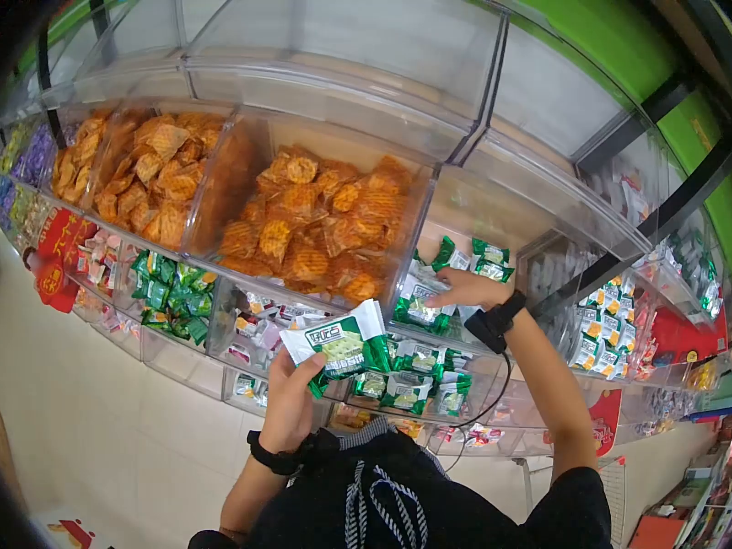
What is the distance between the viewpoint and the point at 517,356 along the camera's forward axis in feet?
1.02

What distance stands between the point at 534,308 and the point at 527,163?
43.3 centimetres

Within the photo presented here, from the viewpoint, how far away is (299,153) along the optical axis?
1.501 ft

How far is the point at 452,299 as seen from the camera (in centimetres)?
37.7

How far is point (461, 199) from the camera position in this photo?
22.51 inches

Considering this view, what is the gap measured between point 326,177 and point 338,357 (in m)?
0.34

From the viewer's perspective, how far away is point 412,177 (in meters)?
0.46

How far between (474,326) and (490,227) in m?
0.26

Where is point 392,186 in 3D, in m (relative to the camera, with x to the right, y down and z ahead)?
(0.044, -0.153, 0.471)

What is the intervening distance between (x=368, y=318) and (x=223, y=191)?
319 mm

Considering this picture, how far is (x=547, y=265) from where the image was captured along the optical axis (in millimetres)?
518

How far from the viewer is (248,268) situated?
0.36 m

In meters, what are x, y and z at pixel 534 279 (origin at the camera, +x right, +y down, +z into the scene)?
(0.381, 0.010, 0.557)

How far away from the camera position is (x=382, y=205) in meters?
0.44

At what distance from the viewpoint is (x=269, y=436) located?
0.25 m

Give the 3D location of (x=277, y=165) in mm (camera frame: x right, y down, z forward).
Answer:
(-162, -197, 468)
